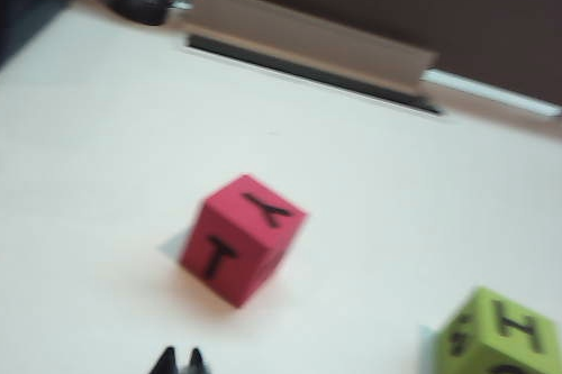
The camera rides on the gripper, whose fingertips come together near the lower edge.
> From the wrist camera view, how far is the green block @ (x=499, y=362) from the fingertips? Use meters.
I estimate 0.245 metres.
> The pinkish-red block @ (x=247, y=225): left or right of the hand?
The pinkish-red block @ (x=247, y=225)? right.
> How far ahead of the fingertips is the pinkish-red block @ (x=247, y=225), measured along the gripper's pointing direction? Use meters.
Roughly 0.169 metres ahead of the tips.
